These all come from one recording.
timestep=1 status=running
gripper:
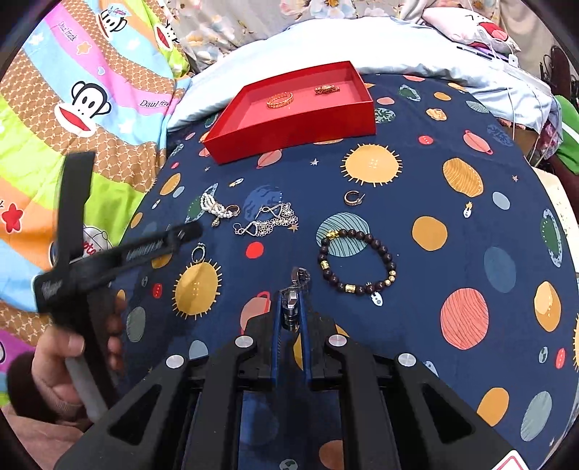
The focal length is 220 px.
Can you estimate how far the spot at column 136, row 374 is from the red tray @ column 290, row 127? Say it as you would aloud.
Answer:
thirty-six centimetres
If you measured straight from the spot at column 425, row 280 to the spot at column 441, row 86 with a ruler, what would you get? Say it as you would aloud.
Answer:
forty-two centimetres
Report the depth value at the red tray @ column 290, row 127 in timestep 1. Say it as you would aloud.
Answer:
twenty-six centimetres
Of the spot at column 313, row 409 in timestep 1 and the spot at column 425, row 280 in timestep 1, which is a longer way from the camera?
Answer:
the spot at column 425, row 280 in timestep 1
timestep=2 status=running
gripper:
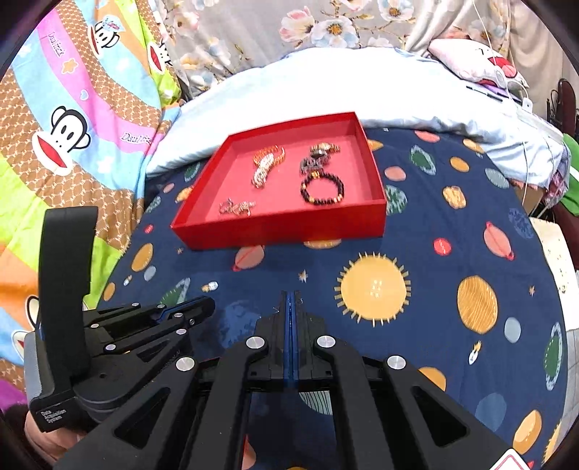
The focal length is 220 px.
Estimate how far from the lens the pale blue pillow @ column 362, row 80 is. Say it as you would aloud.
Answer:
fifty centimetres
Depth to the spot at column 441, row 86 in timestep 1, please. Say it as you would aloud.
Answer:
twenty-nine centimetres
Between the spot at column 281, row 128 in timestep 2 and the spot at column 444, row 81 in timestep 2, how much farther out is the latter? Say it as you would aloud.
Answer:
nine centimetres
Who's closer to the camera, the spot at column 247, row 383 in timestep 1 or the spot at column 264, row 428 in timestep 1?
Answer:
the spot at column 247, row 383 in timestep 1
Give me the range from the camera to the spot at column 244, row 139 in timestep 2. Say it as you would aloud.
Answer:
thirty-nine centimetres
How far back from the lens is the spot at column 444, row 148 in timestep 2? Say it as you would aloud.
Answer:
twenty-nine centimetres
